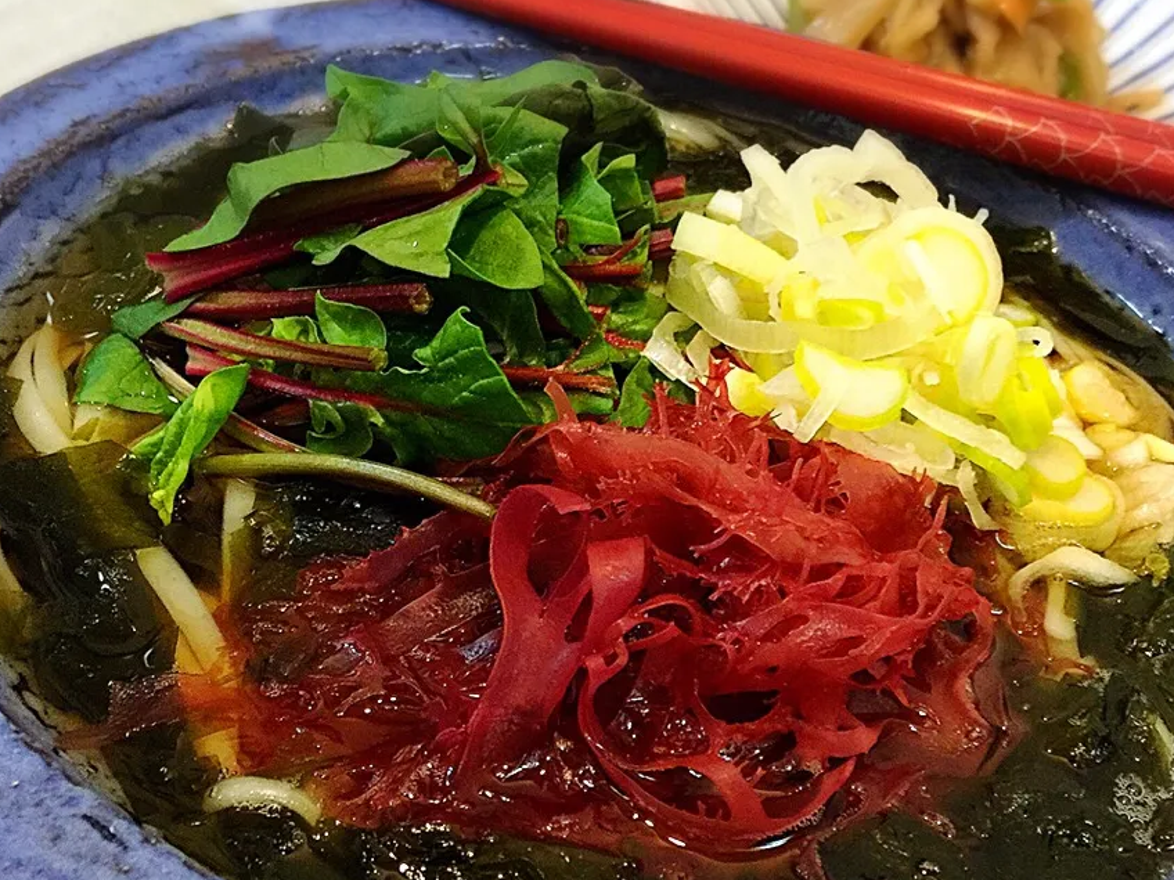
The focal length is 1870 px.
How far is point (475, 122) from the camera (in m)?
0.287
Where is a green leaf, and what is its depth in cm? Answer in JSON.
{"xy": [422, 101], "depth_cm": 28.8}
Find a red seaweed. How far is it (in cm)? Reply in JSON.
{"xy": [634, 646], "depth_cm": 24.6}
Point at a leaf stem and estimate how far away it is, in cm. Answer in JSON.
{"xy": [346, 476], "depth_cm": 27.0}
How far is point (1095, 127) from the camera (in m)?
0.330
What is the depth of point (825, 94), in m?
0.341
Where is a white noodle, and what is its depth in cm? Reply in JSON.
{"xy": [183, 605], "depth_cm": 26.2}
